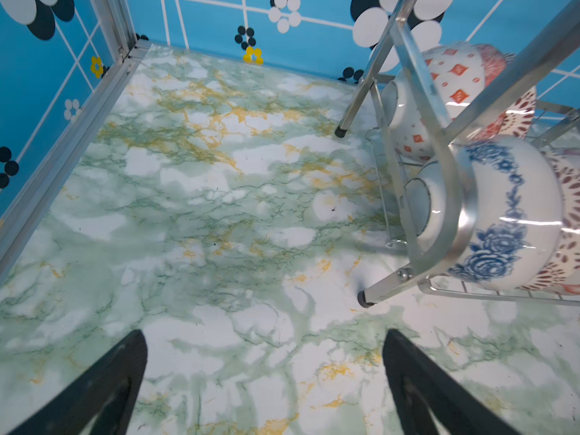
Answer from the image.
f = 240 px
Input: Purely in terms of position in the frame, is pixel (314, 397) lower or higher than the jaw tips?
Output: lower
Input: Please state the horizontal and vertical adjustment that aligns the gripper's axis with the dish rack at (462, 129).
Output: right 13.0cm, up 5.8cm
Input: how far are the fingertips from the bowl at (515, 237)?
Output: 18.0cm
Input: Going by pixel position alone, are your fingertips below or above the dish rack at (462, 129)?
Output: below
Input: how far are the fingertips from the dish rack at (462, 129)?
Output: 17.2cm
